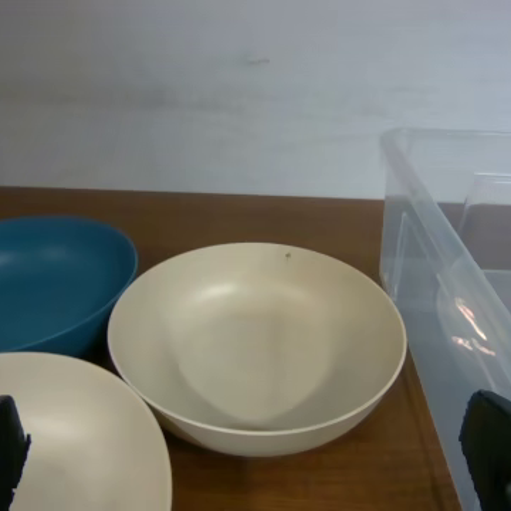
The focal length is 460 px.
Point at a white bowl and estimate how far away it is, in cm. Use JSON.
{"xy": [257, 342], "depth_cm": 36.3}
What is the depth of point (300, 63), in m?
0.54
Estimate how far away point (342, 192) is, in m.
0.62
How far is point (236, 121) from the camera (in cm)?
58.0
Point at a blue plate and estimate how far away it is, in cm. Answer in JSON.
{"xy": [12, 286], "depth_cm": 42.6}
